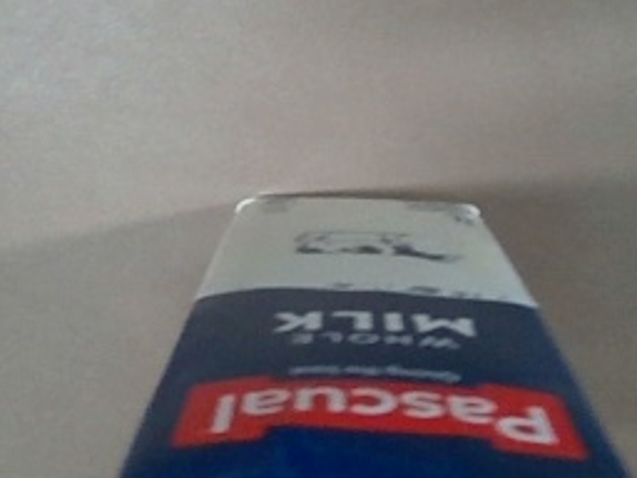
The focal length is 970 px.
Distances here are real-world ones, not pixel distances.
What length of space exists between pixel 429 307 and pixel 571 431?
54 mm

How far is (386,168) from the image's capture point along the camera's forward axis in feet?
0.982

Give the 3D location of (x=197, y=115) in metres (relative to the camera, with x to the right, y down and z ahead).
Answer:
(-0.037, -0.037, 0.297)

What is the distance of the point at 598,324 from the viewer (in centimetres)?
31.0

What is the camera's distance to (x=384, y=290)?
199 mm

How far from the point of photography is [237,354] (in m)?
0.163

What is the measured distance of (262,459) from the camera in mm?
128

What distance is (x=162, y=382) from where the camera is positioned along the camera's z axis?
0.528ft

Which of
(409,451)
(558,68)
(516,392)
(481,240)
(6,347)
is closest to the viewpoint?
(409,451)

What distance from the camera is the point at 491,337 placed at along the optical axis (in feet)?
0.577

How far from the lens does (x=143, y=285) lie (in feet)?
1.017

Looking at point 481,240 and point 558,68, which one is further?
point 558,68

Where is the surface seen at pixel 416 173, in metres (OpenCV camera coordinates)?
(0.031, -0.020, 0.299)

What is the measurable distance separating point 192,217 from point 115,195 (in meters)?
0.025

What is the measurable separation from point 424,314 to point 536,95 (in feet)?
0.430

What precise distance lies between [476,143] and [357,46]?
0.154 feet

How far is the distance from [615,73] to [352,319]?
0.506 feet

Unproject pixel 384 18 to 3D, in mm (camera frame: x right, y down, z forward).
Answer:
(20, -65, 289)

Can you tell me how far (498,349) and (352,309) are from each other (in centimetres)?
3.0

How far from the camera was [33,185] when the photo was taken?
30.3 centimetres

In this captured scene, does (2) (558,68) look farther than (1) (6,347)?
No

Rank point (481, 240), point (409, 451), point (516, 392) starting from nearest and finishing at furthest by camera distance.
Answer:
point (409, 451), point (516, 392), point (481, 240)
